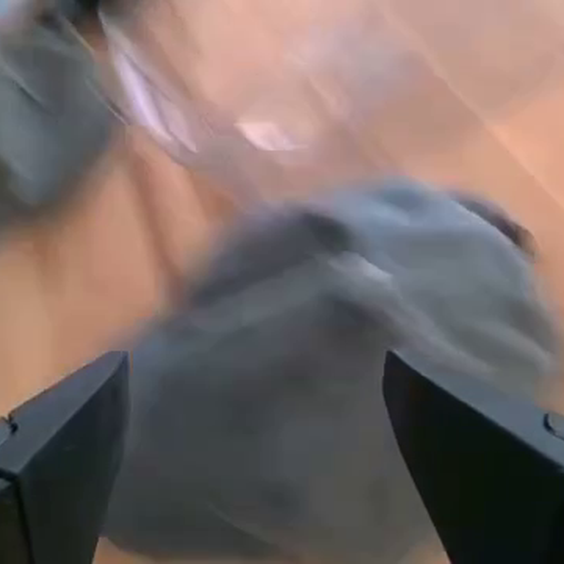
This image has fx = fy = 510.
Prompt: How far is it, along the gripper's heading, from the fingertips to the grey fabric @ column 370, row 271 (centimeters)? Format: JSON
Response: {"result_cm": 7.2}

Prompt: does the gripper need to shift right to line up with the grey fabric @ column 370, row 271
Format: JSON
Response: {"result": true}

